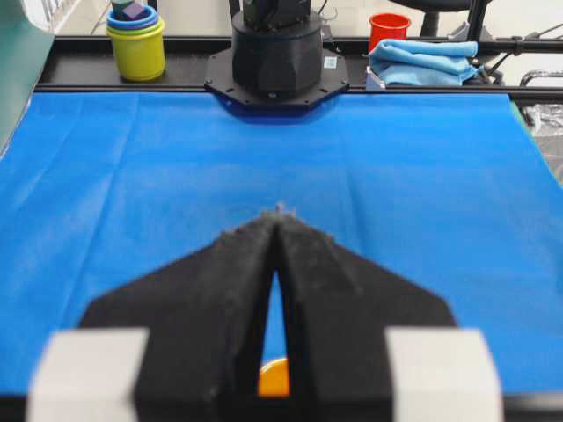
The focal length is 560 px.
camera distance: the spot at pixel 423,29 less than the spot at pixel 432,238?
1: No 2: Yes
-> 1
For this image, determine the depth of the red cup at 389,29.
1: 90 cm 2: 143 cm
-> 1
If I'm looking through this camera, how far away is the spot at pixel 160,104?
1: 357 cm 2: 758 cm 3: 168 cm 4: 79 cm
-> 4
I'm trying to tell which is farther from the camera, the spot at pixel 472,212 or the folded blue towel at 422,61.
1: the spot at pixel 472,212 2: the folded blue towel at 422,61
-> 2
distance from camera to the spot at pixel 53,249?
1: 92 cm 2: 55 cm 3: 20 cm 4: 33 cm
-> 2
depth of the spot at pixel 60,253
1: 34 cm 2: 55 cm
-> 2
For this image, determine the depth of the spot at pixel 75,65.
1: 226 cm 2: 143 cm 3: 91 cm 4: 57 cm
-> 3
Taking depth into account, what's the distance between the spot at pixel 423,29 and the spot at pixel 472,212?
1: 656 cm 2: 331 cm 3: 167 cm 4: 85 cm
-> 3
